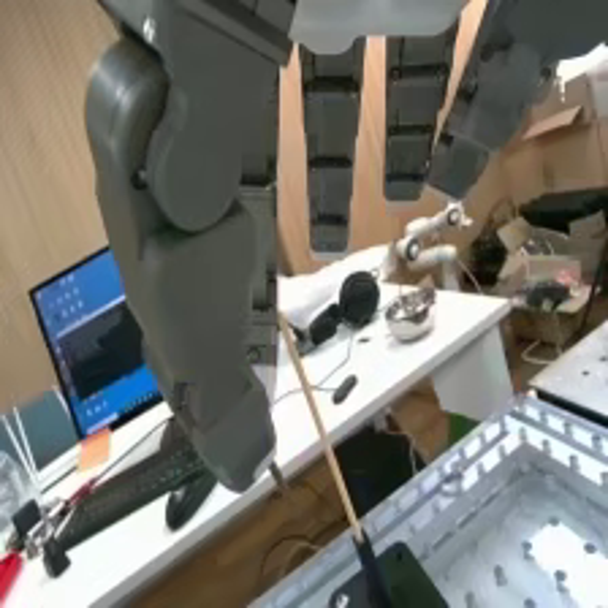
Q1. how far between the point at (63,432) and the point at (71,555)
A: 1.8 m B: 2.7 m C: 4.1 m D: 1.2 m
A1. A

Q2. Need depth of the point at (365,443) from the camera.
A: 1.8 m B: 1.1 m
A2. B

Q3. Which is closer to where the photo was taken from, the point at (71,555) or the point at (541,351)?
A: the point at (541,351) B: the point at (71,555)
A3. B

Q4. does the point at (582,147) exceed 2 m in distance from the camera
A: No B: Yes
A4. B

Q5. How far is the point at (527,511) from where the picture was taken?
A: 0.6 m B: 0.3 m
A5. B

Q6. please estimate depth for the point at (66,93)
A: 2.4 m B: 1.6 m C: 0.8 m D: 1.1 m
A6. A

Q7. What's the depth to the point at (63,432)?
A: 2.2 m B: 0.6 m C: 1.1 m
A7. A

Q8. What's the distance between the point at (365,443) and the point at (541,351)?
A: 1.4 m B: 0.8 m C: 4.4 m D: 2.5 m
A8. A

